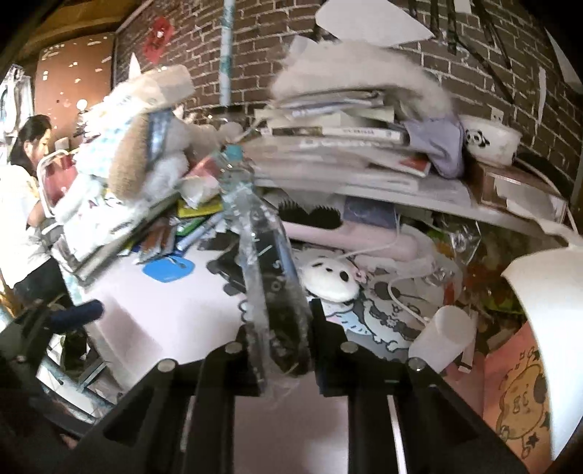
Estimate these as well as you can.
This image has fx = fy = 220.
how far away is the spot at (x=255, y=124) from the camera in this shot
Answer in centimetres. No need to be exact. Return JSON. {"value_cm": 43}
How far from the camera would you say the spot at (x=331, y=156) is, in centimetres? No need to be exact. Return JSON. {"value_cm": 30}
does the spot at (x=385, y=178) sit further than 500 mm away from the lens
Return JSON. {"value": false}
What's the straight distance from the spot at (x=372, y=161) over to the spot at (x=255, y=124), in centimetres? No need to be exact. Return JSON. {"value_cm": 29}
